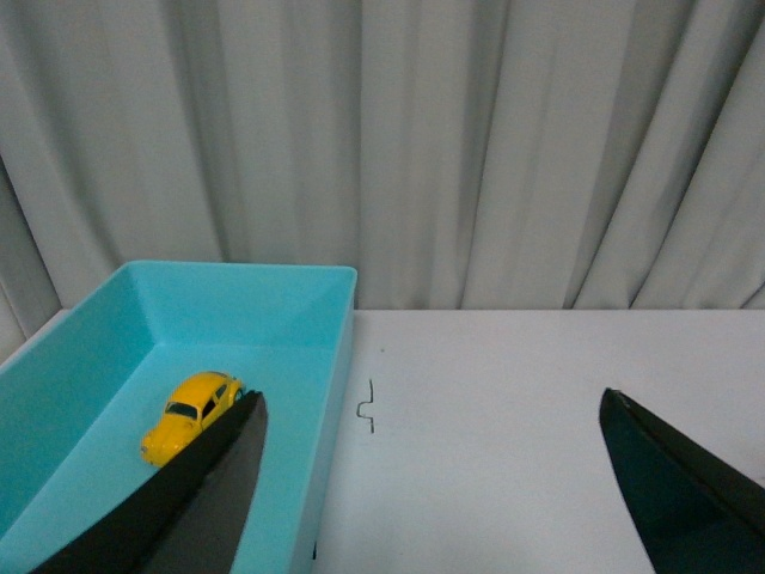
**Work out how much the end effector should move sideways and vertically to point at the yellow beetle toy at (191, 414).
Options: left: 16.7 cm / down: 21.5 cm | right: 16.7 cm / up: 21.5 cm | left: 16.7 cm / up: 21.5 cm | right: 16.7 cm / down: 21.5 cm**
left: 16.7 cm / down: 21.5 cm

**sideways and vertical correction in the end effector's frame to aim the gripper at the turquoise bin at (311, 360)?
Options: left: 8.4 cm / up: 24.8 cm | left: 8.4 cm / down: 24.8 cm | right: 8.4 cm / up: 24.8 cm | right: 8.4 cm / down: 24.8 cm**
left: 8.4 cm / down: 24.8 cm

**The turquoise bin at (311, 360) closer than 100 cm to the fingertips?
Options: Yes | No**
Yes

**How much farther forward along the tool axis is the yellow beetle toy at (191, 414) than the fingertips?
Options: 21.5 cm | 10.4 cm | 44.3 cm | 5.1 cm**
21.5 cm

